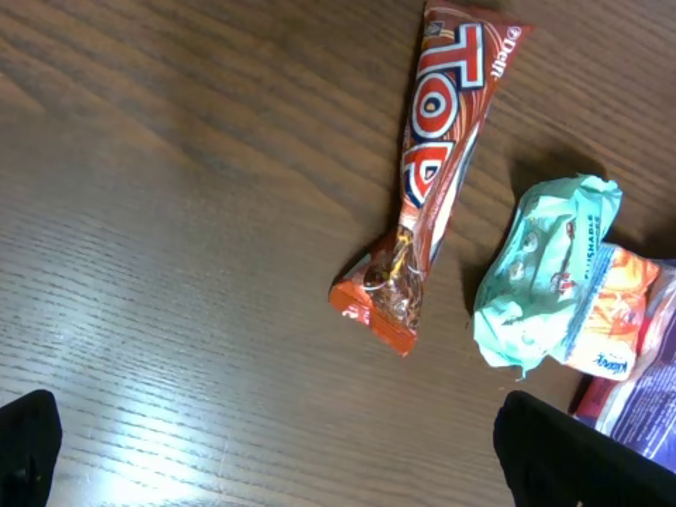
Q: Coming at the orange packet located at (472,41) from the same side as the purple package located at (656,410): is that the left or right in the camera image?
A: right
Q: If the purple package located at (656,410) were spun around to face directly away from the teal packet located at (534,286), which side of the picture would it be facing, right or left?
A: right
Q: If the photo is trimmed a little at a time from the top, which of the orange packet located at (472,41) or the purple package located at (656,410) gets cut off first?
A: the orange packet
